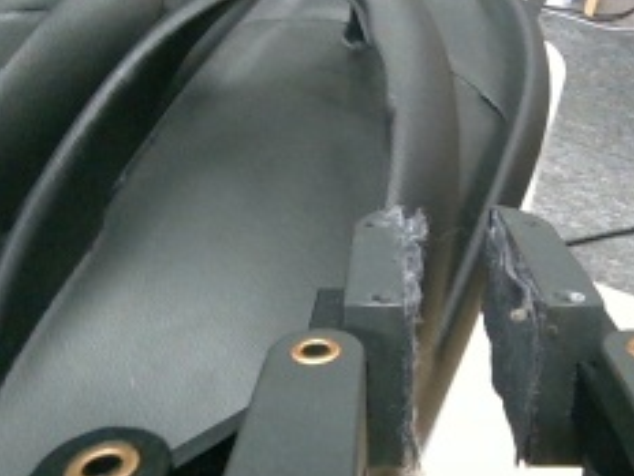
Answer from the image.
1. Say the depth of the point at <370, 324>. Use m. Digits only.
0.078
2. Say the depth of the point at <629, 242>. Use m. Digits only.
1.052
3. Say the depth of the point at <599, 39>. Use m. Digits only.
1.355
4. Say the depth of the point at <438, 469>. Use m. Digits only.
0.300
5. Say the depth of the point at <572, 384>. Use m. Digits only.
0.075
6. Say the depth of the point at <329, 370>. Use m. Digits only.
0.067
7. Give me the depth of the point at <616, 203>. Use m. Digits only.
1.100
